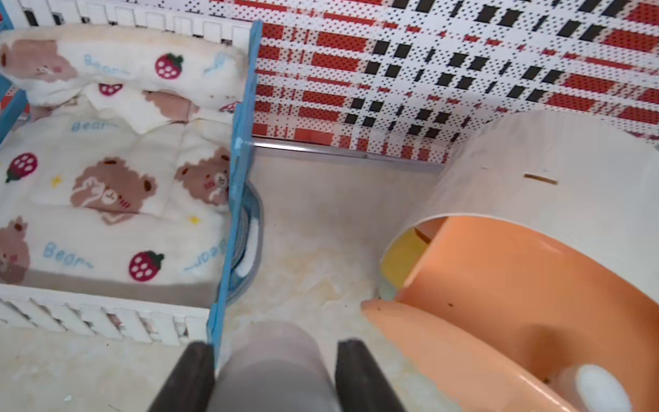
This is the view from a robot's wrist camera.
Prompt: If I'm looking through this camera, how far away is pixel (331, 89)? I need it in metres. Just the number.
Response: 0.548

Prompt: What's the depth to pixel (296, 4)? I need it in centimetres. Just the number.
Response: 42.3

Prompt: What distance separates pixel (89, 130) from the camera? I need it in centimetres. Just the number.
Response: 37.7

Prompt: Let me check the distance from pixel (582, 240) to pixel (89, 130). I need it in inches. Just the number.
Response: 18.5

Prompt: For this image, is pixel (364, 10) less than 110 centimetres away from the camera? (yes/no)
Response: Yes.

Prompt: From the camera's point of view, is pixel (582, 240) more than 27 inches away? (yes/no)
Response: No.

